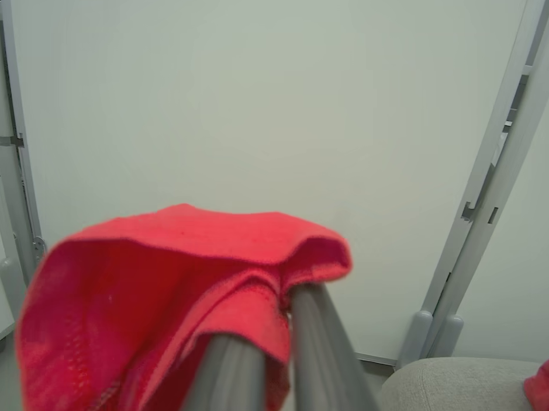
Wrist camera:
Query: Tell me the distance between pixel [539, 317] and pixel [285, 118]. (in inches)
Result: 27.6 inches.
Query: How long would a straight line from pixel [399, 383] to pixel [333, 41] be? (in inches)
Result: 21.6 inches.
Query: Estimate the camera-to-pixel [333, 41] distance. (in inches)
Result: 19.6 inches.
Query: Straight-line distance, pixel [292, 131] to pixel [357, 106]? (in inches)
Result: 5.0 inches.
